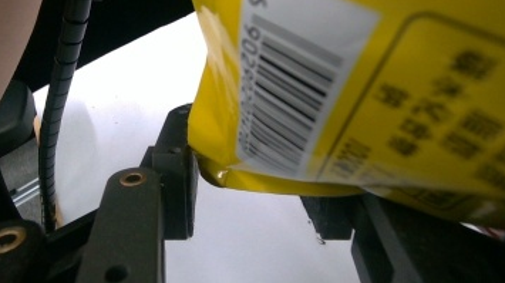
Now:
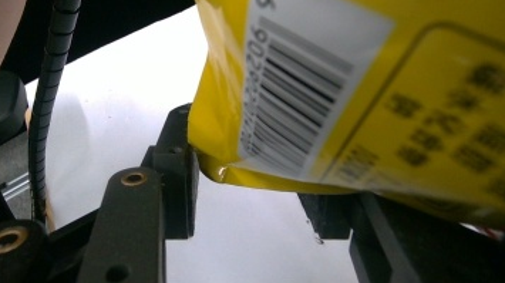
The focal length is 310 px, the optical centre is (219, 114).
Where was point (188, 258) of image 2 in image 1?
[193, 259]
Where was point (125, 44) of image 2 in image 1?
[130, 51]
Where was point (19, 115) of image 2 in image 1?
[28, 123]
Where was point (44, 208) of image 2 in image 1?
[54, 213]
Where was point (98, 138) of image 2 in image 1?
[105, 144]
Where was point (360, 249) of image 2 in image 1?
[362, 249]
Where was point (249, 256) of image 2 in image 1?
[254, 257]
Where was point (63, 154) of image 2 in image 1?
[71, 160]
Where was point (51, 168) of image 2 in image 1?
[60, 174]
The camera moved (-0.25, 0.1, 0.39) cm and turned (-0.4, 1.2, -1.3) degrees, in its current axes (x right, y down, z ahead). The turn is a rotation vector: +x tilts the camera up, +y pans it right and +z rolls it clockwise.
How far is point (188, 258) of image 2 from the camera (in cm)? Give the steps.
Same point in image 1: (193, 259)
Lens distortion: small
With the camera's turn undone = (193, 259) rotated by (0.4, -1.2, 1.3) degrees = (183, 256)
Disparity in x = 183 - 188 = -5 px, too small to triangulate
Depth by eye ~ 19.6 cm
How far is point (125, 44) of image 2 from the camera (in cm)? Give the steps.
Same point in image 1: (130, 51)
Lens distortion: small
With the camera's turn undone = (130, 51) rotated by (0.4, -1.2, 1.3) degrees = (124, 46)
Disparity in y = 46 - 44 = 2 px, too small to triangulate
Depth by eye ~ 38.6 cm
